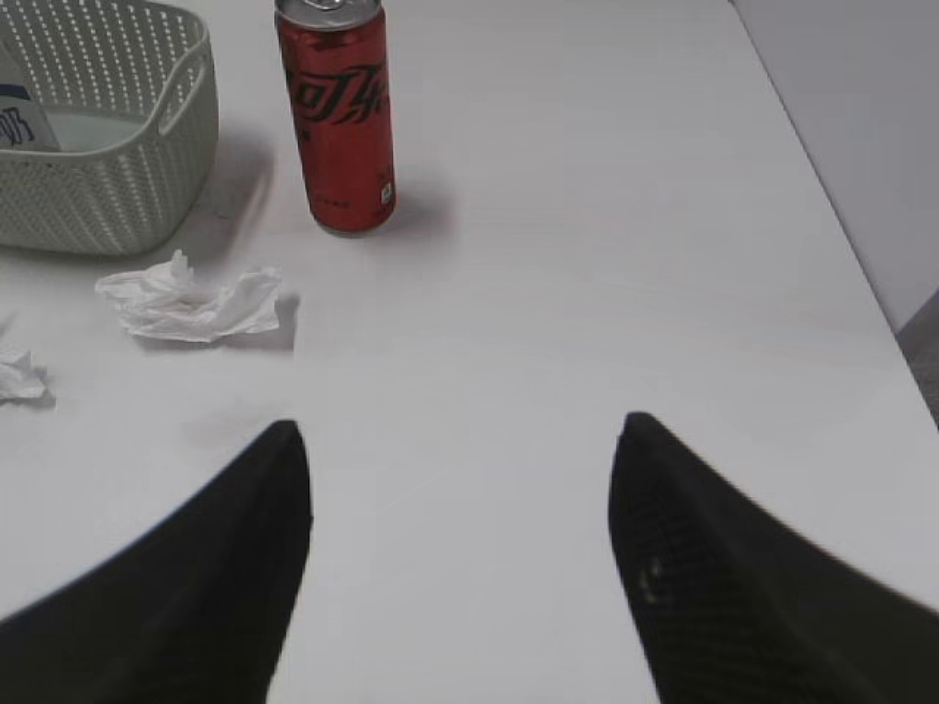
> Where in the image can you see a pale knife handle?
not in frame
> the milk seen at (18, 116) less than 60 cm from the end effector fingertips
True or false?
true
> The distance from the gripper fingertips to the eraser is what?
eraser not found
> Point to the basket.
(103, 176)
